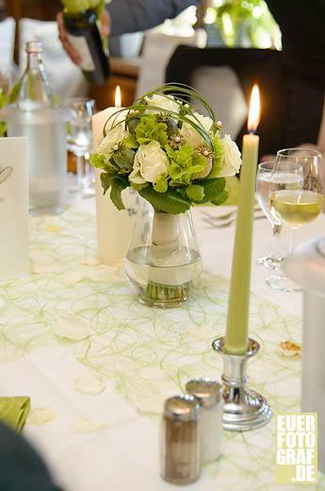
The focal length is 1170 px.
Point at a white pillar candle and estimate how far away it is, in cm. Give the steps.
Position in the image: (105, 208)
Endpoints: (102, 111), (115, 261)
Size in the image = √((115 - 102)² + (261 - 111)²) = 151 px
Actual size ≈ 20.9 cm
Depth = focal length × actual size / size in the image = 1170 × 20.9 / 151 = 161.9 cm
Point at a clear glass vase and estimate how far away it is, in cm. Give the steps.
Position in the image: (162, 257)
Endpoints: (160, 212), (165, 307)
Size in the image = √((165 - 160)² + (307 - 212)²) = 95 px
Actual size ≈ 12.0 cm
Depth = focal length × actual size / size in the image = 1170 × 12.0 / 95 = 147.8 cm
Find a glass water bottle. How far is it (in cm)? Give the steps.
Position in the image: (40, 135)
Endpoints: (28, 42), (51, 212)
Size in the image = √((51 - 28)² + (212 - 42)²) = 172 px
Actual size ≈ 26.4 cm
Depth = focal length × actual size / size in the image = 1170 × 26.4 / 172 = 179.6 cm
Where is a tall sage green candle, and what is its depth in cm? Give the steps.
Position in the image: (243, 241)
Endpoints: (234, 354), (254, 86)
Size in the image = √((254 - 234)² + (354 - 86)²) = 269 px
Actual size ≈ 26.5 cm
Depth = focal length × actual size / size in the image = 1170 × 26.5 / 269 = 115.3 cm
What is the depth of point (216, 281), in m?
1.580
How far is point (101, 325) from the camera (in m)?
1.443
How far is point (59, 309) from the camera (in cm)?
148.8
